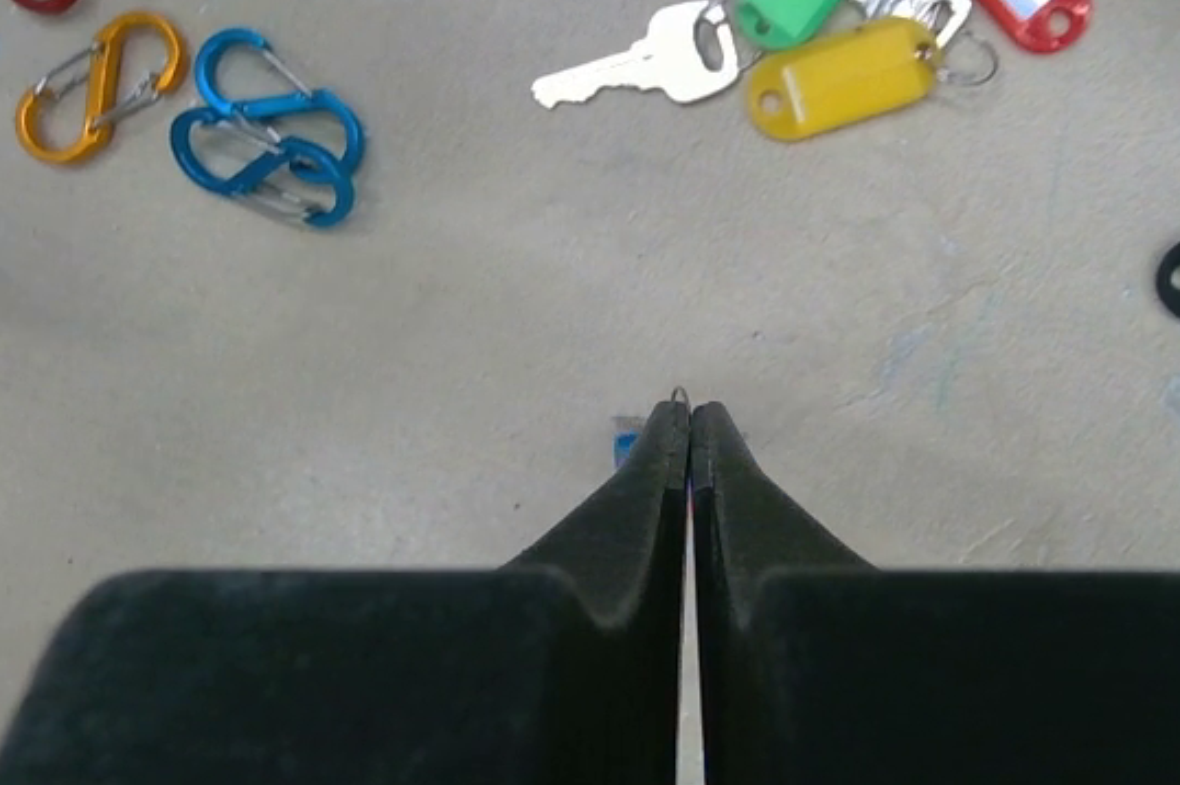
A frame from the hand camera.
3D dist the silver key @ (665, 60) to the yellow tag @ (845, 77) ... 46 mm
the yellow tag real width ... 22 mm
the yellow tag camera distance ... 213 mm
